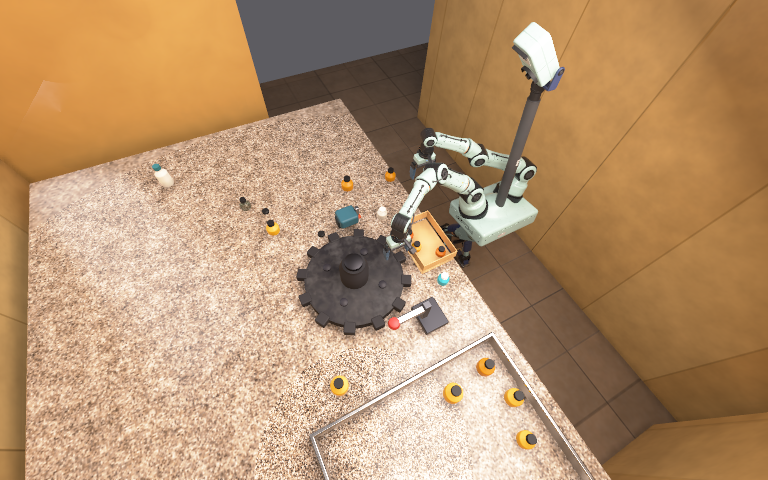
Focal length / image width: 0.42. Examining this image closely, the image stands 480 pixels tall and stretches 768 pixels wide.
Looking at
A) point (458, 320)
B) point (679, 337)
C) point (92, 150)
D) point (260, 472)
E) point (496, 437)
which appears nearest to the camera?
point (260, 472)

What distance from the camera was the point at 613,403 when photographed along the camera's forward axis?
2.142m

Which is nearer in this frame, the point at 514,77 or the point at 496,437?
the point at 496,437

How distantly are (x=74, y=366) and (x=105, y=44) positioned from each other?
1.501 m

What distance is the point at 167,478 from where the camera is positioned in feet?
3.714

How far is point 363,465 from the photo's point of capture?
1.176 m

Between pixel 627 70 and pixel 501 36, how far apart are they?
0.869m

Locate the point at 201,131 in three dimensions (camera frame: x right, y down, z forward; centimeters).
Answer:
(-120.4, -71.6, 224.6)

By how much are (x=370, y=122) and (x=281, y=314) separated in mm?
2536

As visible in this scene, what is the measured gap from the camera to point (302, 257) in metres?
1.600

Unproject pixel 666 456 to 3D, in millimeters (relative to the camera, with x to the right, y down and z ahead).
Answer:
(1357, 1040, 1636)

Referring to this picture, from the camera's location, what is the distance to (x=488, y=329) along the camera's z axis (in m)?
1.455

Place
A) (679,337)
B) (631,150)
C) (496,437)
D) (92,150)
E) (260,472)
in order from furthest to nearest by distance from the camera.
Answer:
(92,150) > (679,337) > (631,150) > (496,437) > (260,472)

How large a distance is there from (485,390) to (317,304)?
0.751 metres

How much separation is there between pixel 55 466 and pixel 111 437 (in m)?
0.169

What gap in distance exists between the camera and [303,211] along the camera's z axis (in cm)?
174.2

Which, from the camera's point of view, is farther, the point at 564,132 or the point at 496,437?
the point at 564,132

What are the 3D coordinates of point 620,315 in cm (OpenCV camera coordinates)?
(151.8, 48.5, 218.6)

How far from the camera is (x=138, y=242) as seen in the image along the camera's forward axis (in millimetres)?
1602

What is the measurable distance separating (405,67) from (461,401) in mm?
3794

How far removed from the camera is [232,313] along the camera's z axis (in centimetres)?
144.1

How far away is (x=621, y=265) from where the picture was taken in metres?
2.043

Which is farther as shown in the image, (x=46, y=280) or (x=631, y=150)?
(x=631, y=150)
